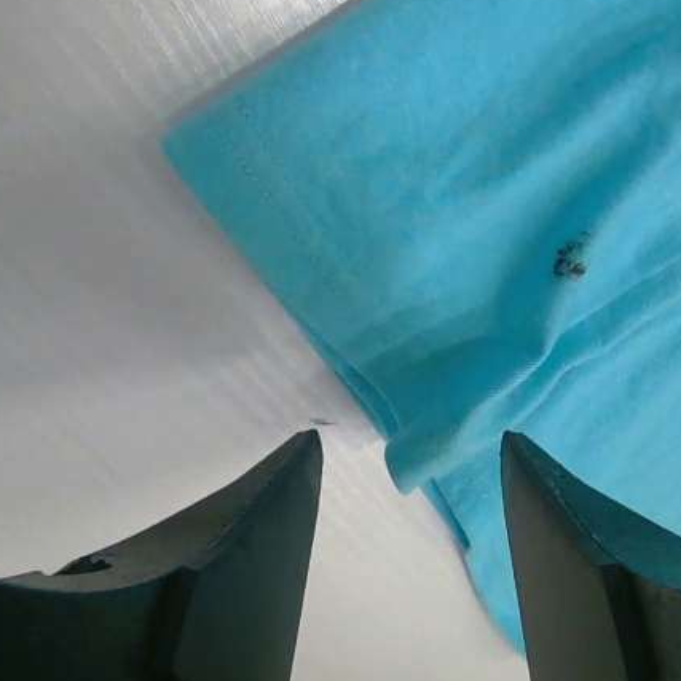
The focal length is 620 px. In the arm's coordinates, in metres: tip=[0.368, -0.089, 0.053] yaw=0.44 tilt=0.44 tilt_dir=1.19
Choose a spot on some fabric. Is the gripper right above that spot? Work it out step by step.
Fabric: pixel (597, 216)
Where the gripper would land: (368, 383)
Gap right in the image ≈ 0.060 m
Gap up in the image ≈ 0.043 m
Image right, in the arm's axes = (cos(yaw), sin(yaw)) = (cos(0.44), sin(0.44)) = (0.905, 0.426)
Image up, in the arm's axes = (-sin(yaw), cos(yaw)) = (-0.426, 0.905)
Move = gap right × image right + gap up × image up = 0.060 × (0.905, 0.426) + 0.043 × (-0.426, 0.905) = (0.036, 0.064) m
New position = tip + move = (0.368, -0.089) + (0.036, 0.064) = (0.404, -0.025) m
Length of the move = √(0.036² + 0.064²) = 0.073 m
Lined up (within 0.02 m)? 0.073 ≥ 0.02, so no
